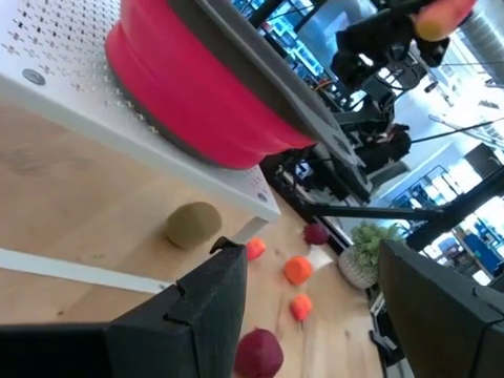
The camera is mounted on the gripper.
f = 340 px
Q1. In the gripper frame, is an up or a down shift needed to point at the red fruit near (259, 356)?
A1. Down

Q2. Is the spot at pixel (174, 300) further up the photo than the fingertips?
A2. No

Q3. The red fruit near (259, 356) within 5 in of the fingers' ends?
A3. No

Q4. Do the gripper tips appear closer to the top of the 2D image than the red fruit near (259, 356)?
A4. Yes

